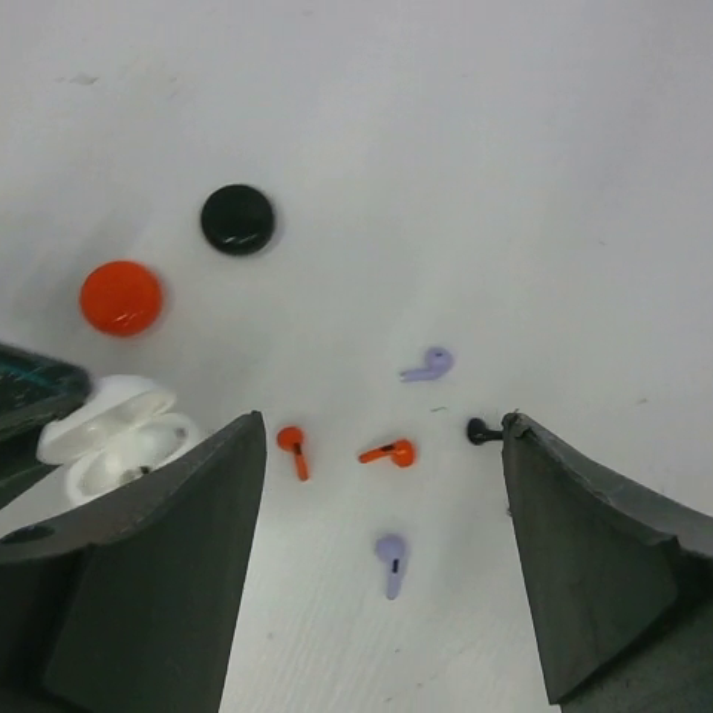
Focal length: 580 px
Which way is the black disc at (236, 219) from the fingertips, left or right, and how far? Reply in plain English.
3.7 inches to the left, more or less.
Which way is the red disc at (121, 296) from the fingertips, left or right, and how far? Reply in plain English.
6.4 inches to the left, more or less.
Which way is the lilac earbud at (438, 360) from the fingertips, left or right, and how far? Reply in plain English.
1.2 inches to the right, more or less.
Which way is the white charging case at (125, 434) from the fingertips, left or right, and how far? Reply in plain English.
3.6 inches to the left, more or less.
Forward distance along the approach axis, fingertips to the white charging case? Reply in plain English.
About 1.1 inches.
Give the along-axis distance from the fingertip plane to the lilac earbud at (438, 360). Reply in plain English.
About 5.5 inches.
